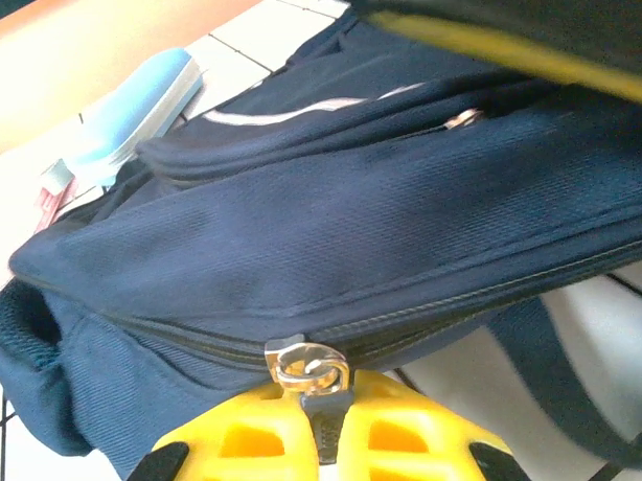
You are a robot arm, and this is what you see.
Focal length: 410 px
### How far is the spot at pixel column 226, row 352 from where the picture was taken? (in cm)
8.9 centimeters.

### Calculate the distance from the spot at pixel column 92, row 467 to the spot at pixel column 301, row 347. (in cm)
19.5 centimeters.

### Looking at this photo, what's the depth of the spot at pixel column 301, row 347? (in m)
0.072 meters.

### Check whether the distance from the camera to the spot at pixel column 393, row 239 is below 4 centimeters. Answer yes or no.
No.

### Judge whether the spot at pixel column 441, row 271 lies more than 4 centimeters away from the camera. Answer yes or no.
Yes.

